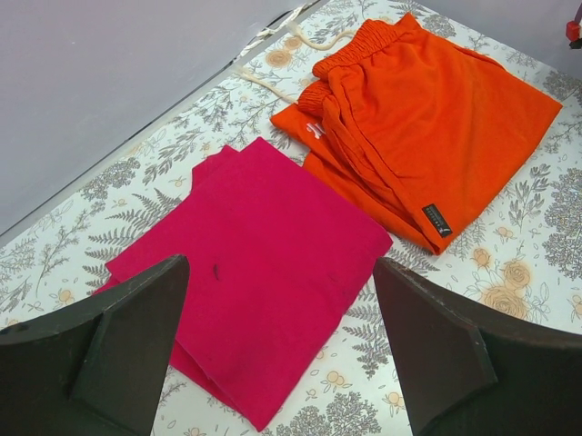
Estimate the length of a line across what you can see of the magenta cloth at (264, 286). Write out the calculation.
Physical size ≈ 22.2 cm
Opposite edges: (167, 214), (330, 336)
Apparent size = √((330 − 167)² + (336 − 214)²) = 204 px
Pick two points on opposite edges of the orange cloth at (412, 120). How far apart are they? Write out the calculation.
Physical size ≈ 28.2 cm
Opposite edges: (327, 57), (502, 188)
Apparent size = √((502 − 327)² + (188 − 57)²) = 219 px
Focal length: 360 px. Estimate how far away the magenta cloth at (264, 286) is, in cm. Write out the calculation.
Depth = focal length × physical size / apparent size = 360 × 22.2 / 204 = 39.2 cm
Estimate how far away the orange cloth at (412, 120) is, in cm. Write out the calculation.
Depth = focal length × physical size / apparent size = 360 × 28.2 / 219 = 46.4 cm
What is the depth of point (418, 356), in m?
0.102
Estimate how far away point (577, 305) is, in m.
0.369
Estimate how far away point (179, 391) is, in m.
0.345
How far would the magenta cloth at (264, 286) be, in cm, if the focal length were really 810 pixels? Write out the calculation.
Depth = focal length × physical size / apparent size = 810 × 22.2 / 204 = 88.1 cm
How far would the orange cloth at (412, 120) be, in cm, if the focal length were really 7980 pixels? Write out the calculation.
Depth = focal length × physical size / apparent size = 7980 × 28.2 / 219 = 1027.6 cm
